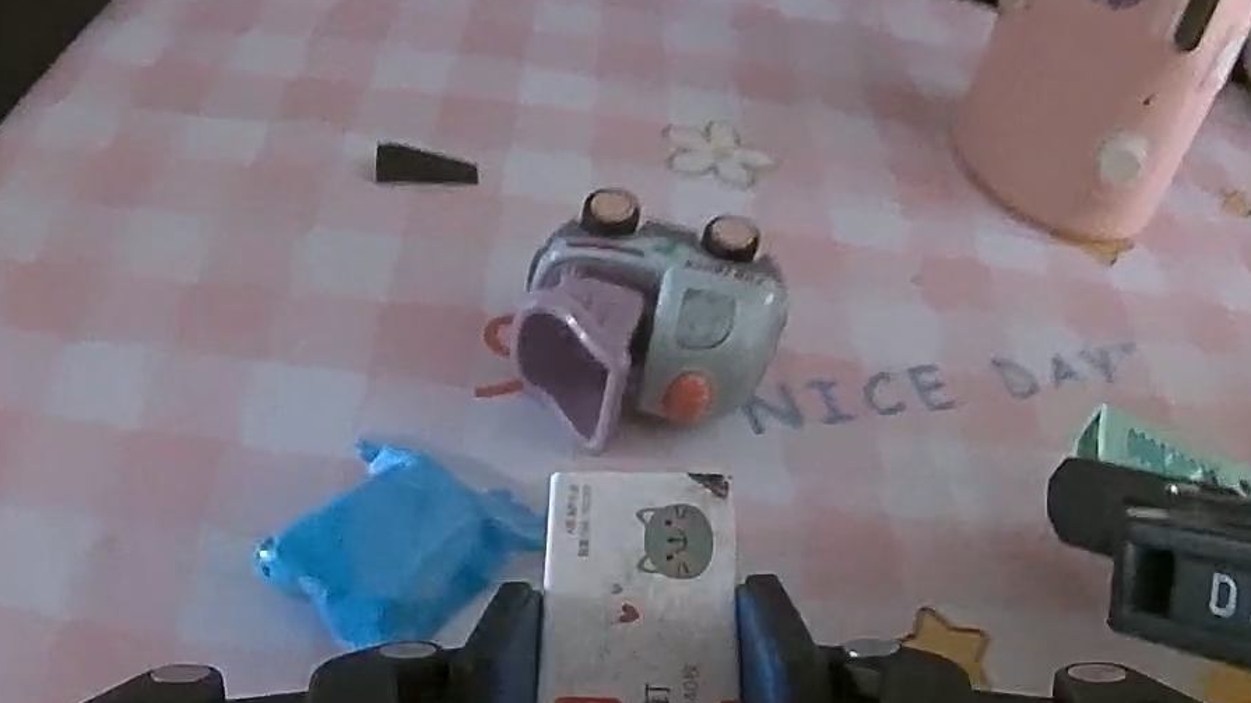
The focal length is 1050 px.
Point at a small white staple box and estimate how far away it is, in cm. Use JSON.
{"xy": [639, 633], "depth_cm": 14.3}
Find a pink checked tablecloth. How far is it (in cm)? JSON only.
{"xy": [199, 228], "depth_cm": 27.8}
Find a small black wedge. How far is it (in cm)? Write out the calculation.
Position in the image: (422, 165)
Endpoints: (373, 162), (476, 170)
Span in pixels = sqrt((476 - 373)**2 + (170 - 162)**2) = 103 px
True span ~ 3.1 cm
Depth = focal length * true span / span in pixels = 1050 * 3.1 / 103 = 31.6 cm
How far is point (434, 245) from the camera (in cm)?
28.9
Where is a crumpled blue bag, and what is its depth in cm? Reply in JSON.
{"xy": [380, 563], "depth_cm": 19.2}
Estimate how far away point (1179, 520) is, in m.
0.149
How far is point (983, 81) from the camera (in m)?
0.355
